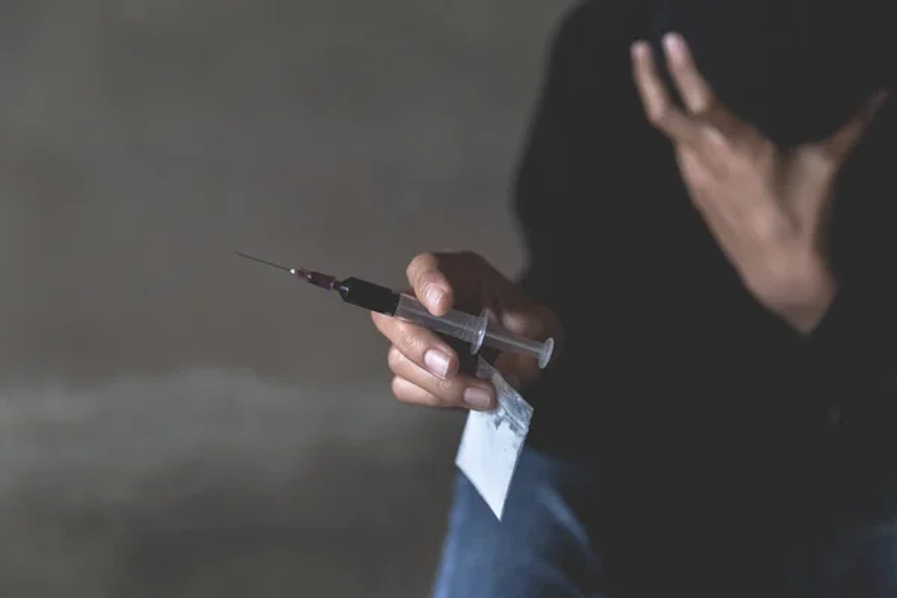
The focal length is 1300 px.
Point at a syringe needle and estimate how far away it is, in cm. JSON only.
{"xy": [265, 262], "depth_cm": 58.0}
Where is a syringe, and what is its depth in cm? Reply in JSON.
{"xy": [422, 314], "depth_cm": 59.1}
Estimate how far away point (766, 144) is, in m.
0.711
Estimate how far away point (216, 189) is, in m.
0.873
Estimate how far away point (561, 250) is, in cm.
74.2
